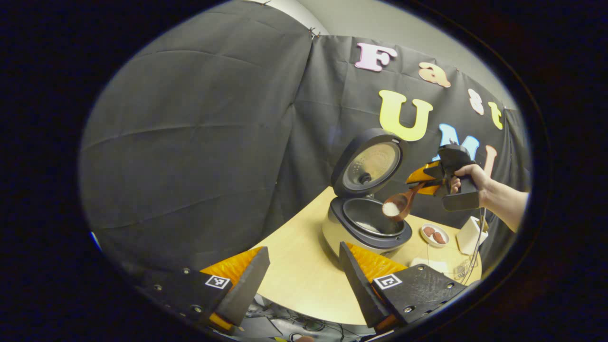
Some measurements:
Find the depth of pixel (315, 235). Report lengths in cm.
The camera is separated from pixel (315, 235) by 51.7 centimeters.
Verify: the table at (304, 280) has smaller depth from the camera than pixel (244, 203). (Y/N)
Y
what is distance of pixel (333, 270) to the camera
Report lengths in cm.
Looking through the camera, pixel (333, 270) is about 36.4 centimeters away.
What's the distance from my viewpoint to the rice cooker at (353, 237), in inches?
The rice cooker at (353, 237) has a depth from the camera of 13.5 inches.
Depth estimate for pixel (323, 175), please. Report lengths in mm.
The z-distance from the camera to pixel (323, 175) is 1010 millimeters.
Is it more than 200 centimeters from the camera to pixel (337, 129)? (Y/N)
N
